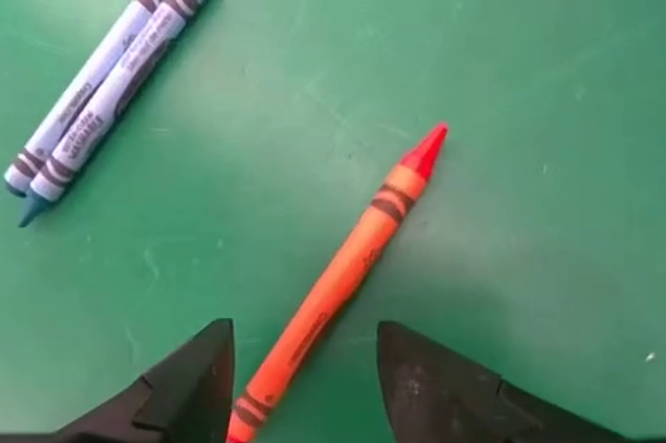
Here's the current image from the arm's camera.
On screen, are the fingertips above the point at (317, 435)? Yes.
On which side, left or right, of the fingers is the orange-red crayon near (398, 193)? Right, judging by the image.
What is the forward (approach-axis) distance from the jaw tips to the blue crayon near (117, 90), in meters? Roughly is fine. 0.04 m.
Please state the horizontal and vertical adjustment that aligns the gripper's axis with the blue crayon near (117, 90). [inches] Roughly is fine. The gripper should go 2 in to the left and 2 in up.
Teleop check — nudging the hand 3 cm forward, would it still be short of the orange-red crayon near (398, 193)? no
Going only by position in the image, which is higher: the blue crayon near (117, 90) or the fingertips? The blue crayon near (117, 90) is higher in the image.
